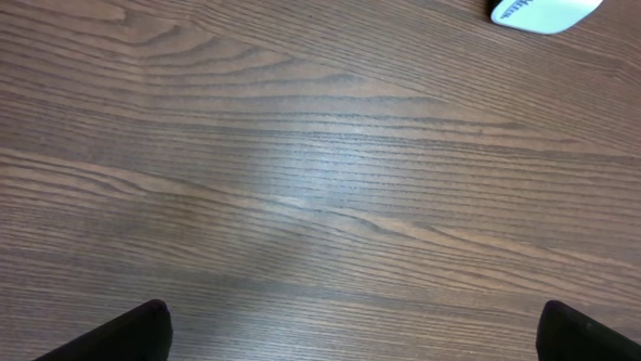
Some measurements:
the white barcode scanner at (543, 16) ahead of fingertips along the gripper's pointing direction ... 29.9 centimetres
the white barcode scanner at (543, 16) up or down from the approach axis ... up
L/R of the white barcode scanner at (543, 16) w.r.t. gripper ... right
